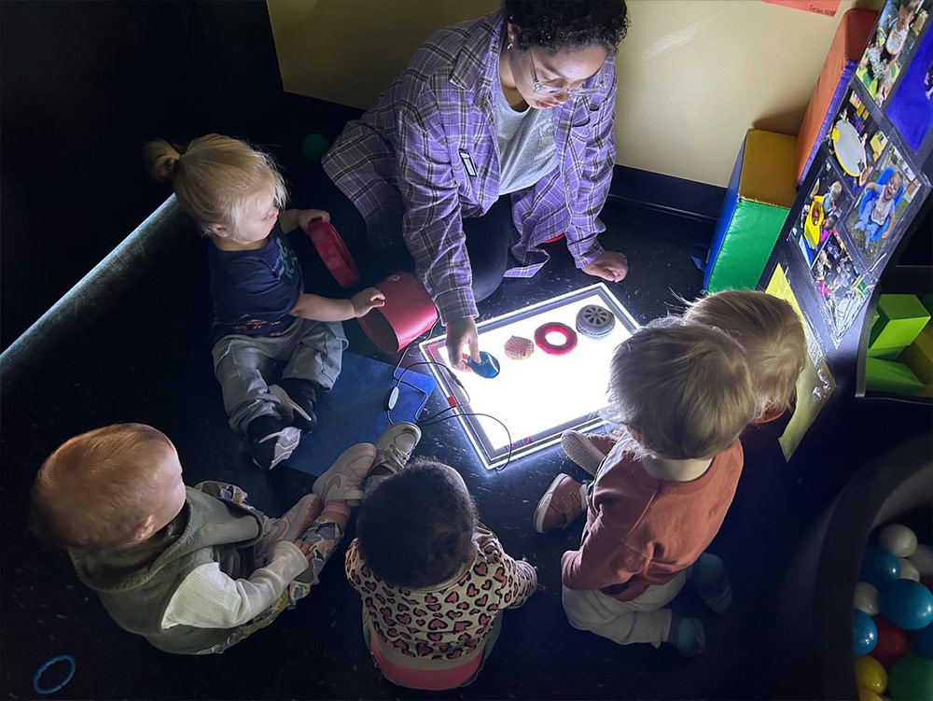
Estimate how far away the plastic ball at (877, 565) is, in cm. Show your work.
Opposite edges: (862, 559), (899, 577)
Real size ≈ 7.1 cm
Size in pixels = sqrt((899 - 862)^2 + (577 - 559)^2) = 41 px
Focal length ≈ 700 px
Depth = focal length * real size / size in pixels = 700 * 7.1 / 41 = 121.2 cm
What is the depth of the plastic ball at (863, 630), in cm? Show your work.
Opposite edges: (859, 610), (859, 656)
Real size ≈ 7.4 cm
Size in pixels = 656 - 610 = 46 px
Depth = focal length * real size / size in pixels = 700 * 7.4 / 46 = 112.6 cm
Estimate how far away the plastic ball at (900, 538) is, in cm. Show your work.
Opposite edges: (878, 540), (917, 540)
Real size ≈ 6.8 cm
Size in pixels = 917 - 878 = 39 px
Depth = focal length * real size / size in pixels = 700 * 6.8 / 39 = 122.1 cm
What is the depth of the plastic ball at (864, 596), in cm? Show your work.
Opposite edges: (866, 582), (866, 614)
Real size ≈ 5.4 cm
Size in pixels = 614 - 582 = 32 px
Depth = focal length * real size / size in pixels = 700 * 5.4 / 32 = 118.1 cm
